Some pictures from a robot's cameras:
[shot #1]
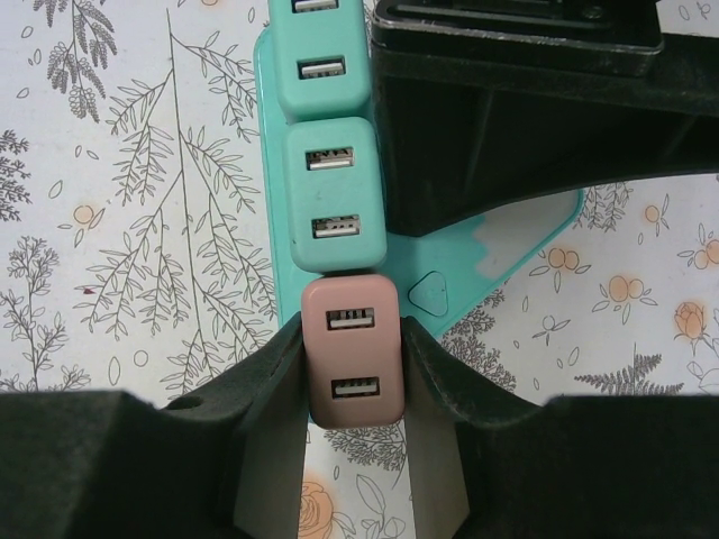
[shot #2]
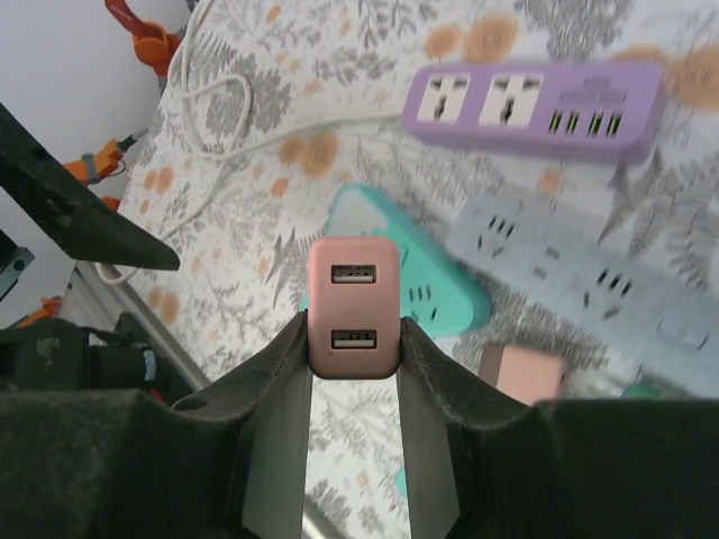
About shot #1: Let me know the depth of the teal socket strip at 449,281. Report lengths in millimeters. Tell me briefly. It's about 160 millimeters away.
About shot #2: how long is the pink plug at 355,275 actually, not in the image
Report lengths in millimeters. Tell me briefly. 39 millimeters.
